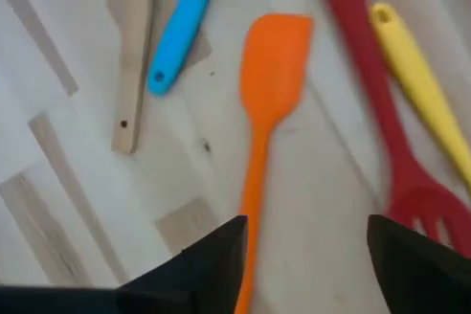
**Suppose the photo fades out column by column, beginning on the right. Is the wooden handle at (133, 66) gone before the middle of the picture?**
no

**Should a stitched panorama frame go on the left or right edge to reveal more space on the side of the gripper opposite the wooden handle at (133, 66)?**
right

